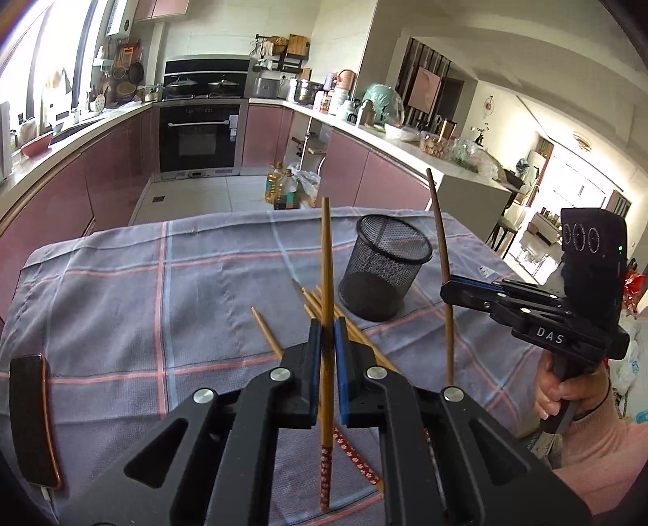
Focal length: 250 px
From where this photo was taken, how far away is pixel 314,187 in metres?

1.60

Tell me the distance from the camera to pixel 237,242. I need it in metres.

0.33

Between pixel 314,187 and pixel 227,214, what's the distance in metres?

1.31

I wonder if pixel 190,144 is further away from the camera than pixel 339,107. Yes or no?

yes

Which is closer to where the photo was taken from, pixel 277,202 or pixel 227,214?

pixel 227,214

Is pixel 452,395 less than 0.13 m from the camera? Yes or no?

yes

